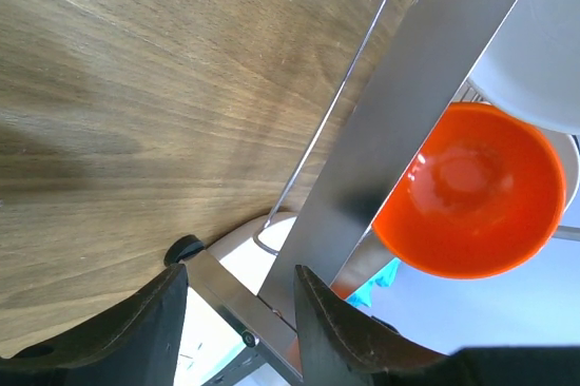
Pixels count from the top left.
from the fingertips, is the orange bowl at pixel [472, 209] under 10 cm away
Answer yes or no. -> No.
